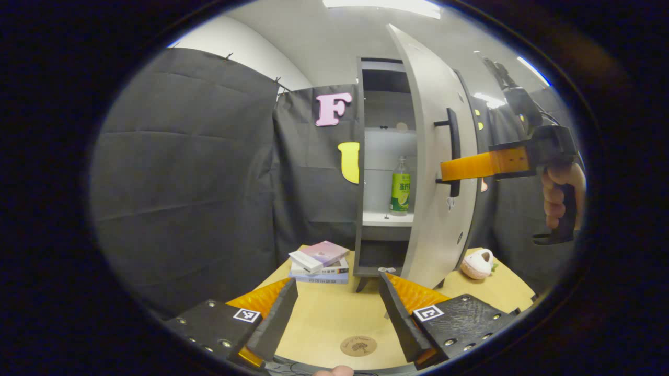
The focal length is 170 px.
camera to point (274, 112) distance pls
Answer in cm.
Approximately 115.4 centimetres.
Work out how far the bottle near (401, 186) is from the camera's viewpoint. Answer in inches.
21.3 inches from the camera.
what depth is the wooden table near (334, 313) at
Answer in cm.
I'd say 42.3 centimetres.
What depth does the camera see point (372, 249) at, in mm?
Roughly 716 millimetres from the viewpoint.
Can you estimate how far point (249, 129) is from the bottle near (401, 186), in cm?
Around 101.8 centimetres.
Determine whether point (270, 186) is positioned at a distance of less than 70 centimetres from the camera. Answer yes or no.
no
